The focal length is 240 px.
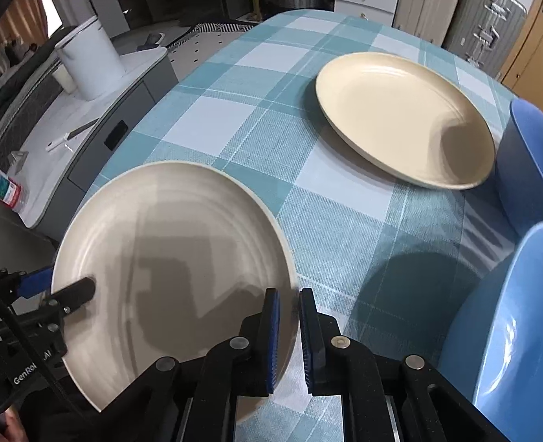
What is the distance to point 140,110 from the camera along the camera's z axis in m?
0.52

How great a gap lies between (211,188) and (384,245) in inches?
5.18

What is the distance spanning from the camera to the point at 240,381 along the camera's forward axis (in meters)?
0.06

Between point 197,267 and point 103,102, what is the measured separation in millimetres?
566

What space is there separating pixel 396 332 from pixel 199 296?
139mm

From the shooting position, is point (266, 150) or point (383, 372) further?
point (266, 150)

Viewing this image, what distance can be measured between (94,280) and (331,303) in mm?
185

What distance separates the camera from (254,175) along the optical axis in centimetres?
19.4

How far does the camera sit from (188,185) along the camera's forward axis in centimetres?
17.0

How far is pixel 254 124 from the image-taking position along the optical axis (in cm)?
21.7

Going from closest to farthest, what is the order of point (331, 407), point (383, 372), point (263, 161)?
point (383, 372) < point (331, 407) < point (263, 161)

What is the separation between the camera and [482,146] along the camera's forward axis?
0.550 feet

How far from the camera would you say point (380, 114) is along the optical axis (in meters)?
0.21

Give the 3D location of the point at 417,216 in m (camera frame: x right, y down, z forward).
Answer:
(0.116, -0.005, 0.168)

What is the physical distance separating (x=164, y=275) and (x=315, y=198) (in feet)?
0.41

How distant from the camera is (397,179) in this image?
0.18m

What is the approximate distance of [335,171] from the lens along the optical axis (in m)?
0.19

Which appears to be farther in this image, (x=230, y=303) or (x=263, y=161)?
(x=263, y=161)

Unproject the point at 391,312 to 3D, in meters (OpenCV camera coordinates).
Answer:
(0.083, 0.063, 0.144)

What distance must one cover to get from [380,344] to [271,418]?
0.09 metres

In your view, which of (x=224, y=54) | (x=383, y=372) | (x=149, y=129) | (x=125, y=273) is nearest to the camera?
(x=383, y=372)

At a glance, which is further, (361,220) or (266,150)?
(266,150)

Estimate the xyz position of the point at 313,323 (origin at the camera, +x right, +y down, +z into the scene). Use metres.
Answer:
(0.016, 0.039, 0.085)
